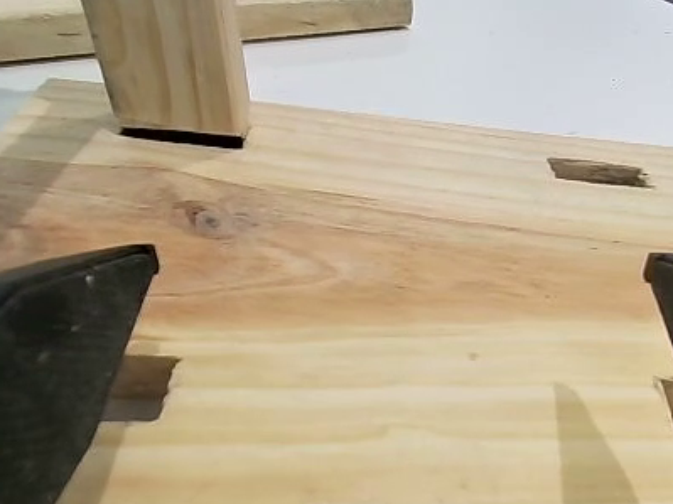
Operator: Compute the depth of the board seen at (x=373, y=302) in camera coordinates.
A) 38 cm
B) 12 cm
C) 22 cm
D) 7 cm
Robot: B
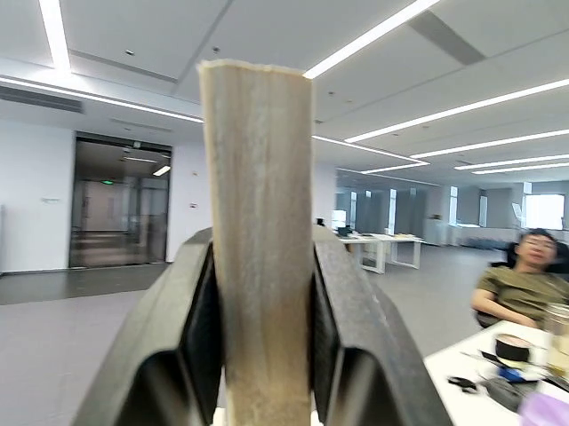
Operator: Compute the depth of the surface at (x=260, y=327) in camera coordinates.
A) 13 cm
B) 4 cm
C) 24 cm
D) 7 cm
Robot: D
